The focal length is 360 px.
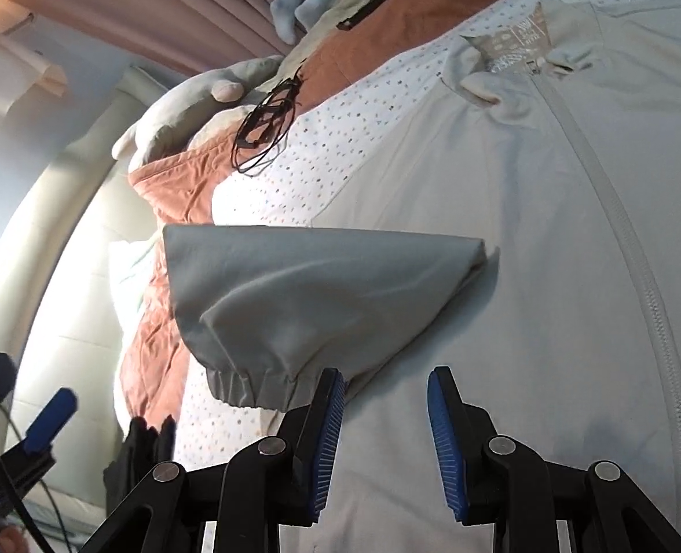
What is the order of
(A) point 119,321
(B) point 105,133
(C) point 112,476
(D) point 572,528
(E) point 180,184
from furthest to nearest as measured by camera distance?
(B) point 105,133 > (A) point 119,321 > (E) point 180,184 > (C) point 112,476 > (D) point 572,528

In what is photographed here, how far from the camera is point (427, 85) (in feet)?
1.36

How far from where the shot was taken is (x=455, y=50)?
344mm

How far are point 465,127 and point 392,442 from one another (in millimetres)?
283

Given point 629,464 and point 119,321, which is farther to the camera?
point 119,321

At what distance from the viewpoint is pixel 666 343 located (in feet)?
0.38

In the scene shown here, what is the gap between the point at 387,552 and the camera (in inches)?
6.87

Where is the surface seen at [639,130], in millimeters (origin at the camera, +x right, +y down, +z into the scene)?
(201, -105, 164)

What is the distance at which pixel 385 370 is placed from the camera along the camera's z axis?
0.25 m

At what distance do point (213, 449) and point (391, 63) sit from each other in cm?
62.1

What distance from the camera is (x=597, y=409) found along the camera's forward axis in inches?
5.14

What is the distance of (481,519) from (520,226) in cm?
20.0

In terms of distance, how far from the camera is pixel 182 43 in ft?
4.00

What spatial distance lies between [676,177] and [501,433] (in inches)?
7.42

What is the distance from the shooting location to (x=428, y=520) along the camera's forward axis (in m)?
0.17

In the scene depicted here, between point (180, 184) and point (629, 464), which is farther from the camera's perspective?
point (180, 184)

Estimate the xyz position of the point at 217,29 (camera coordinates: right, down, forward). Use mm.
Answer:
(-551, -1033, 1169)

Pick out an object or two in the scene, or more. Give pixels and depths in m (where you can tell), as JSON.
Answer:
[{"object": "black cable coil", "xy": [269, 122]}, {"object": "large pale beige zip-up jacket", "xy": [582, 249], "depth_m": 0.175}, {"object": "dotted white sheet", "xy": [379, 87], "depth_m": 0.486}]
